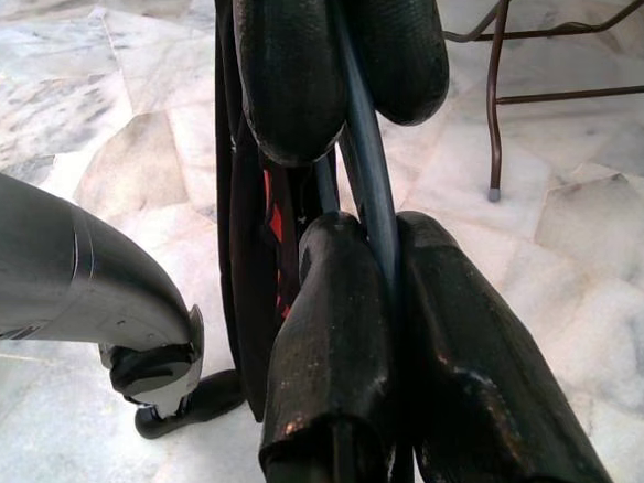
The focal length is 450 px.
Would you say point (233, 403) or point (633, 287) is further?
point (633, 287)

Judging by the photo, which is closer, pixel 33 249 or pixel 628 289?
pixel 33 249

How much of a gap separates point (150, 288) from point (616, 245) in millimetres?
980

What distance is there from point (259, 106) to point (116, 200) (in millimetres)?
1011

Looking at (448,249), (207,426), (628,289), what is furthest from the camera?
(628,289)

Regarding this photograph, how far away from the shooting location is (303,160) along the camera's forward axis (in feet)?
0.277

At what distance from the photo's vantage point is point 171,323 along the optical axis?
390 mm

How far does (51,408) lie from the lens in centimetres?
72.0

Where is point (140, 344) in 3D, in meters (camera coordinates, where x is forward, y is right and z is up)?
(0.386, -0.160, -0.091)

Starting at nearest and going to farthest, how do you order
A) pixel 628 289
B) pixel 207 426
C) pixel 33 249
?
pixel 33 249 < pixel 207 426 < pixel 628 289

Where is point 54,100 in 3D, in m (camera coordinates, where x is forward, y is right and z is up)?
(1.171, -0.722, 0.379)

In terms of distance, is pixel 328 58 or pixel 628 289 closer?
pixel 328 58

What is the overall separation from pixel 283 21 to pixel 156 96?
1249mm

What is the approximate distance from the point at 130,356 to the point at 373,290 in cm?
39.2

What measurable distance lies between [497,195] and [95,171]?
0.938m

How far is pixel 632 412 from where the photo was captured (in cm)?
76.5

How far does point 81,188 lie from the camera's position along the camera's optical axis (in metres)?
1.002

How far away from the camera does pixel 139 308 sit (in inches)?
13.39

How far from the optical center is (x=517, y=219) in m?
0.978

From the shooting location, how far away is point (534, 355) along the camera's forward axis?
0.061 metres

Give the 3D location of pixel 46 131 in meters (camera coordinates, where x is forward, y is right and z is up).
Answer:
(1.103, -0.700, 0.279)

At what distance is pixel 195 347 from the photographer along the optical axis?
448mm

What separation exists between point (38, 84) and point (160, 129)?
41.8 cm
